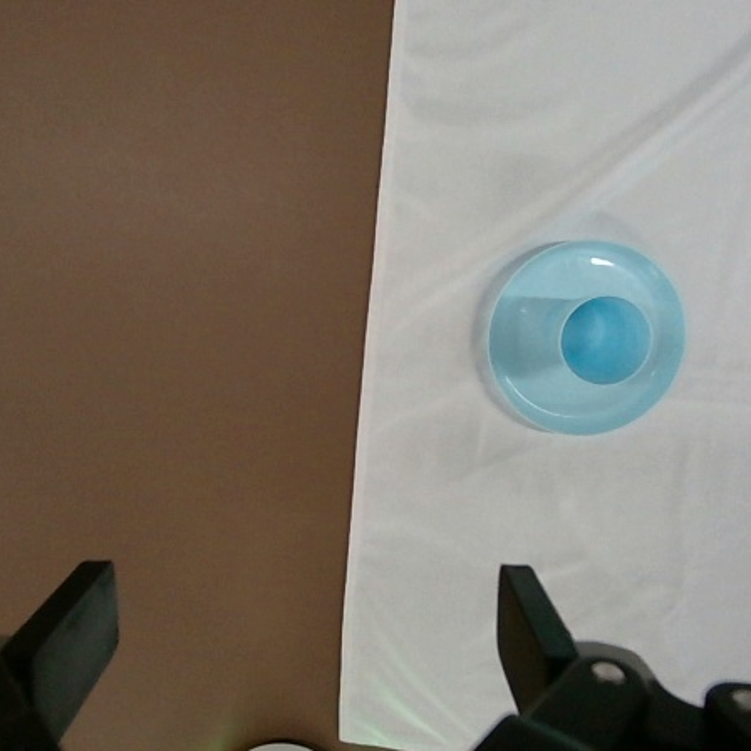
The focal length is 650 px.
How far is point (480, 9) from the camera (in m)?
0.577
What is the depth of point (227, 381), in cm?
63.6
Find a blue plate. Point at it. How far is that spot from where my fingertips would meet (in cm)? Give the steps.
Where the fingertips would meet: at (306, 601), depth ≈ 16.4 cm
Blue plate: at (552, 398), depth ≈ 62.4 cm
Forward = object depth - fingertip depth = 62.4 - 16.4 = 46.0 cm
Right of the fingertips ≈ 20.7 cm
Down from the fingertips ≈ -2.2 cm
Straight-line distance = sqrt(forward^2 + right^2 + down^2) = sqrt(46.0^2 + 20.7^2 + (-2.2)^2) = 50.5 cm
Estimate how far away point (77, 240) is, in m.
0.617
